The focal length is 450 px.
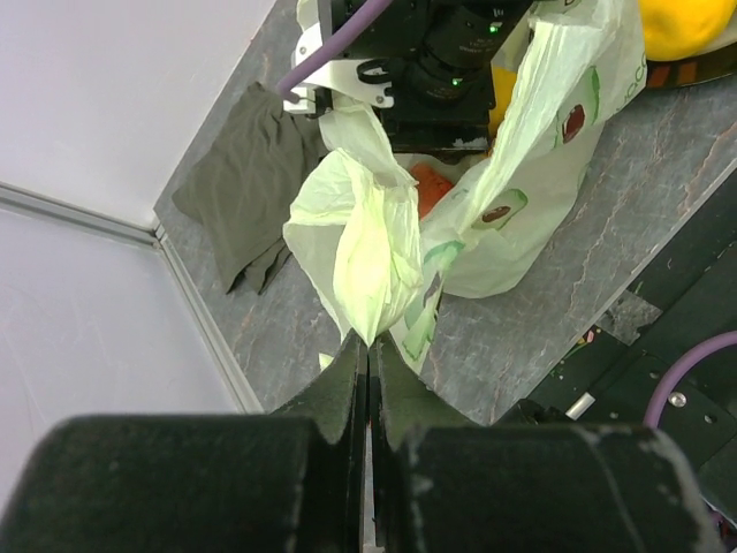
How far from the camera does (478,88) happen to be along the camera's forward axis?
34.7 cm

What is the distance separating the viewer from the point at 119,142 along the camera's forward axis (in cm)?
74.1

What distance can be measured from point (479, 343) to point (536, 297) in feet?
0.210

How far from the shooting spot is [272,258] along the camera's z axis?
1.895 ft

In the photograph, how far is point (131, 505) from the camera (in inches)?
1.18

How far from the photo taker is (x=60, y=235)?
70.6 cm

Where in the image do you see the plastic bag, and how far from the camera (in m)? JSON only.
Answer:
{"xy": [357, 230], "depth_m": 0.136}

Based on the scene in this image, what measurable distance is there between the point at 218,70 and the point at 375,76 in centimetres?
55.4

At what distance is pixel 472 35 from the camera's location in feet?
0.832

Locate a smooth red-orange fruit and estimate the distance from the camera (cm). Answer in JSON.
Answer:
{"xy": [432, 184], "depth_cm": 43.9}

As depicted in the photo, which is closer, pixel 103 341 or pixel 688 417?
pixel 688 417

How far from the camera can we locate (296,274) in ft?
1.843

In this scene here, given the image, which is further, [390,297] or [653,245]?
[653,245]

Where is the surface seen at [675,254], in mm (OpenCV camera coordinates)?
(225, -18, 335)

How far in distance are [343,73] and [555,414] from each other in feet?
0.843

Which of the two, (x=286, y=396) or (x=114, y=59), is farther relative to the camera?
(x=114, y=59)

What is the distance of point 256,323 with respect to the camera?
0.587 metres

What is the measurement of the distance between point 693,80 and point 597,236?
0.128 meters

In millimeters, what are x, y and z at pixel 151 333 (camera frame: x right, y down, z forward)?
(-328, 81, 659)
